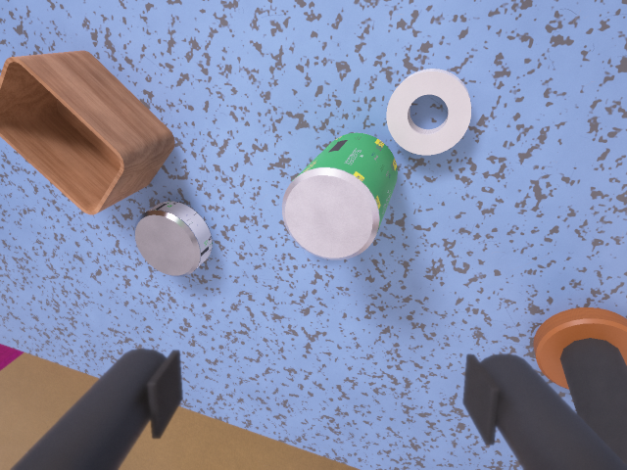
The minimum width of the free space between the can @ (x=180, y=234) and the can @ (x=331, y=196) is 6.0 inches.
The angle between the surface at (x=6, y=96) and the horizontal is 90°.
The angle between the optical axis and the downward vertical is 32°.
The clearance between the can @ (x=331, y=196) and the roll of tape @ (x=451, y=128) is 0.5 inches.
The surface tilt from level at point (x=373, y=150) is 90°.
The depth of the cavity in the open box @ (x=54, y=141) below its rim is 3.0 inches.
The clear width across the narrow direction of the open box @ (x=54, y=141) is 3.2 inches.
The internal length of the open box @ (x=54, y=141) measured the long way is 5.0 inches.
